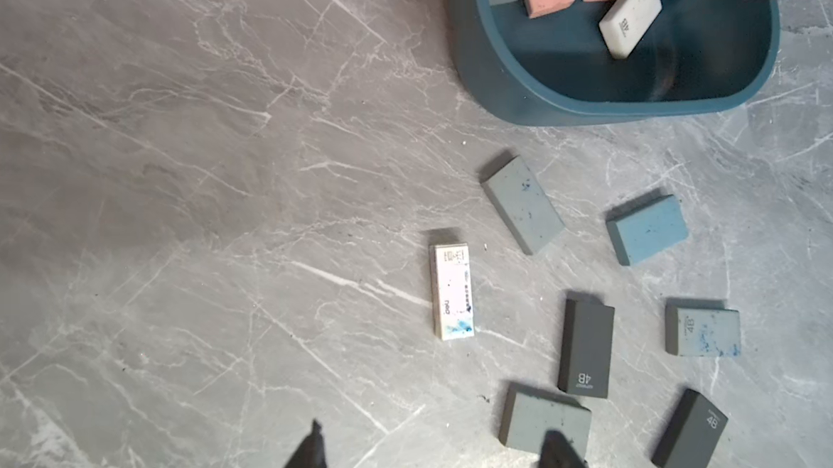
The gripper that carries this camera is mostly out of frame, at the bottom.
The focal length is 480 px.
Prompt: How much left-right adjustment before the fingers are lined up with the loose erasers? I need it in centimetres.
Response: right 7.7cm

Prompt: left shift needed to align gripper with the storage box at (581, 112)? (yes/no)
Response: no

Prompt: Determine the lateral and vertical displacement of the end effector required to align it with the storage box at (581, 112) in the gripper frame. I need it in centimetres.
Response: right 6.0cm, up 2.4cm

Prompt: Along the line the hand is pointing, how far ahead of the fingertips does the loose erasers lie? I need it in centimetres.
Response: 12.4cm

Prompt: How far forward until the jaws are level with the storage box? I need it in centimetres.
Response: 12.9cm

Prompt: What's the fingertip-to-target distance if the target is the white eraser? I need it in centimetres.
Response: 13.5cm

